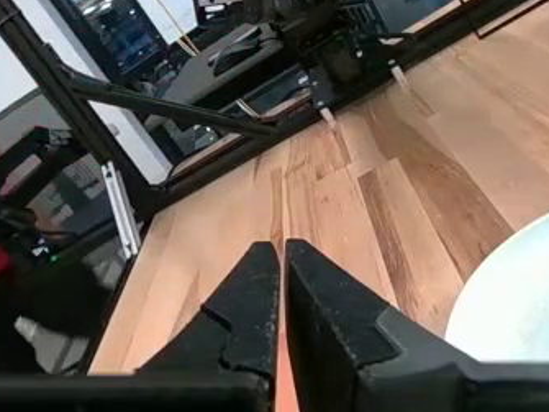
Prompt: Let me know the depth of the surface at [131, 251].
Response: That's 741 mm.

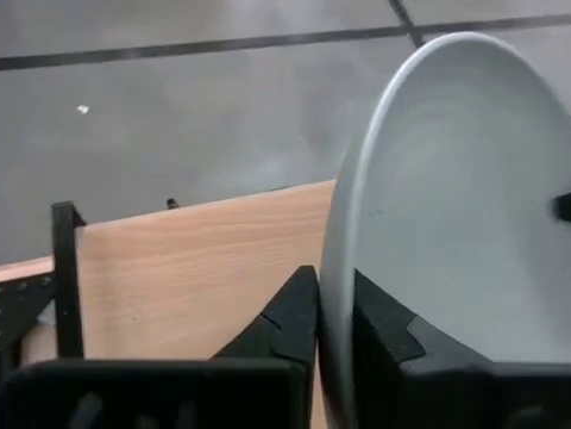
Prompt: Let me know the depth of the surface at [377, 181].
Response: That's 127 mm.

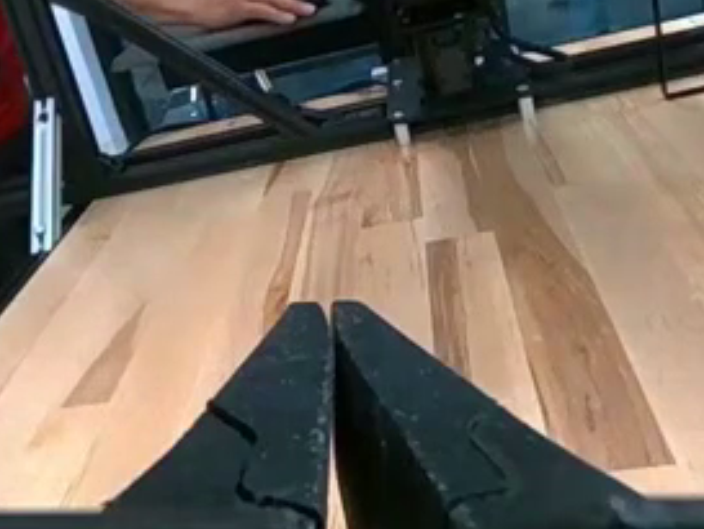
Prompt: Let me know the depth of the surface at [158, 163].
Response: That's 811 mm.

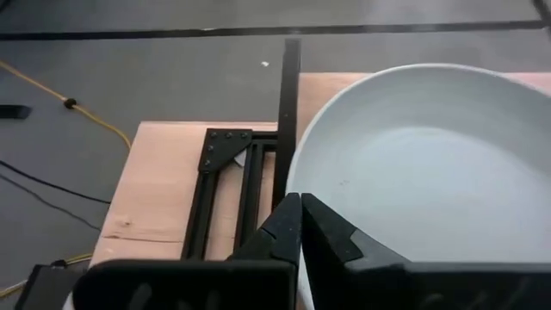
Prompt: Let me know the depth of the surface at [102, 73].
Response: That's 1711 mm.

